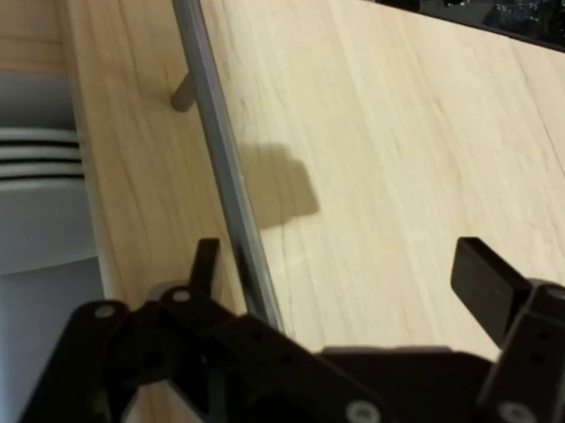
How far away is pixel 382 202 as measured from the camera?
24.7cm

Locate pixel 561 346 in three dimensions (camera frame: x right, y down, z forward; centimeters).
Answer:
(5.7, 2.8, 9.2)

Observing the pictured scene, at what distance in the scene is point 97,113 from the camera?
6.63 inches

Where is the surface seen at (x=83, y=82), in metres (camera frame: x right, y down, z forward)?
(-0.080, -0.052, 0.169)

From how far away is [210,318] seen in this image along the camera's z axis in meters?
0.104

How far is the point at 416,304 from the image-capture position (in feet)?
0.783

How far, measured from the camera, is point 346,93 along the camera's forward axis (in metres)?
0.259

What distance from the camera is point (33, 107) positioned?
0.684 feet

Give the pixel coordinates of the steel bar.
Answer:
[226, 170]

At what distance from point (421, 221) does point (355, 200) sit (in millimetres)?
52

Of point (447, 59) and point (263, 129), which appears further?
point (447, 59)

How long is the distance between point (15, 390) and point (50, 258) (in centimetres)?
10.9

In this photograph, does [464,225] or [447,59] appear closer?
[464,225]

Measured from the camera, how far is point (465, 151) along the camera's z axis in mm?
314

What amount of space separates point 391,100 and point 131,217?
189 millimetres

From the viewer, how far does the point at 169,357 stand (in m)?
0.113

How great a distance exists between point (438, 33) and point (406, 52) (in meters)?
0.054

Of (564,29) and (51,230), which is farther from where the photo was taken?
(564,29)
